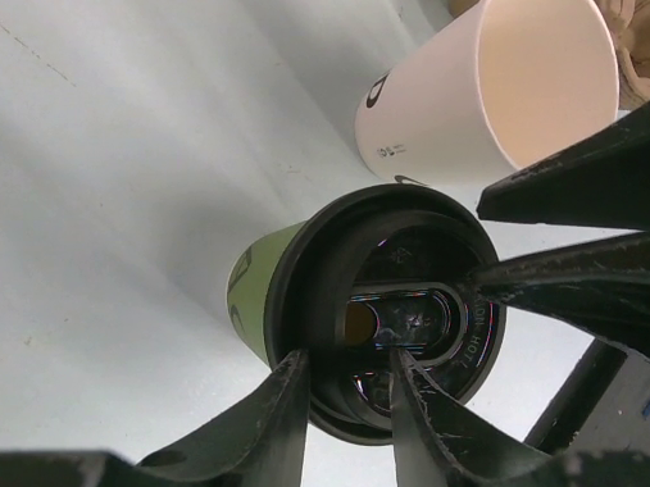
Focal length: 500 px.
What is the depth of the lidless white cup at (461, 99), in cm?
23.2
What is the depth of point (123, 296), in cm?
22.8
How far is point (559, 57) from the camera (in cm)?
23.1
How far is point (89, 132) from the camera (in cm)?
21.7
